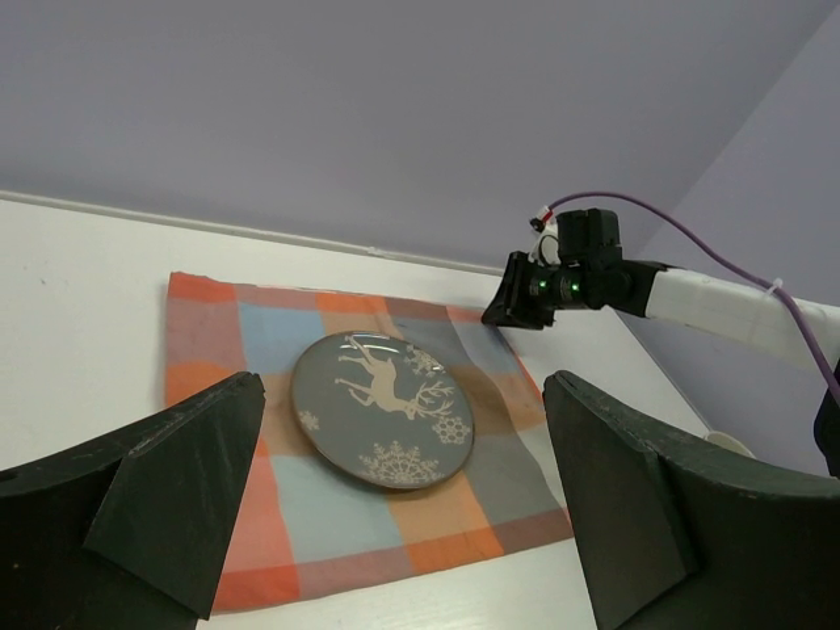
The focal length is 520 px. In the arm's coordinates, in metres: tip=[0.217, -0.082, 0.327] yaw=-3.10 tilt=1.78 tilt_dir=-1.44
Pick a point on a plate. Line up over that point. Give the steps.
Plate: at (382, 407)
Going straight down, the gripper lands: below the picture
Offset right in the picture ≈ 0.085 m
Offset up in the picture ≈ 0.287 m
Picture right, in the arm's axes = (cos(yaw), sin(yaw)) = (cos(-3.10), sin(-3.10)) = (-0.999, -0.042)
Picture up, in the arm's axes = (-sin(yaw), cos(yaw)) = (0.042, -0.999)
Move = offset right × picture right + offset up × picture up = 0.085 × (-0.999, -0.042) + 0.287 × (0.042, -0.999) = (-0.073, -0.290) m
New position = tip + move = (0.217, -0.082) + (-0.073, -0.290) = (0.144, -0.372) m
Length of the move = √((-0.073)² + (-0.290)²) = 0.299 m
Lined up before the move (within 0.02 m)? 0.299 ≥ 0.02, so no
